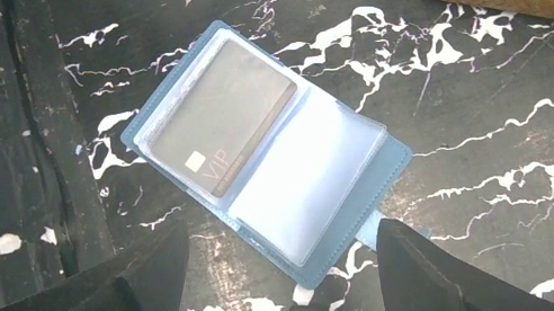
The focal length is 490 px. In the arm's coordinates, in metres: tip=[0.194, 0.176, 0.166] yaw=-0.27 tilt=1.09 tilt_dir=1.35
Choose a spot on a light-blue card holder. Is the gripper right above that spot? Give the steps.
Light-blue card holder: pixel (298, 203)
Going straight down, the gripper lands at: (294, 246)
Gap right in the image: about 0.003 m
Gap up in the image: about 0.025 m
Image right, in the arm's axes = (cos(yaw), sin(yaw)) = (cos(-0.27), sin(-0.27)) = (0.964, -0.267)
Image up, in the arm's axes = (-sin(yaw), cos(yaw)) = (0.267, 0.964)
Move = gap right * image right + gap up * image up = 0.003 * (0.964, -0.267) + 0.025 * (0.267, 0.964) = (0.010, 0.023) m
New position = tip + move = (0.194, 0.176) + (0.010, 0.023) = (0.204, 0.199) m
Length of the move = sqrt(0.010^2 + 0.023^2) = 0.025 m
Lined up (within 0.02 m)? 0.025 >= 0.02, so no
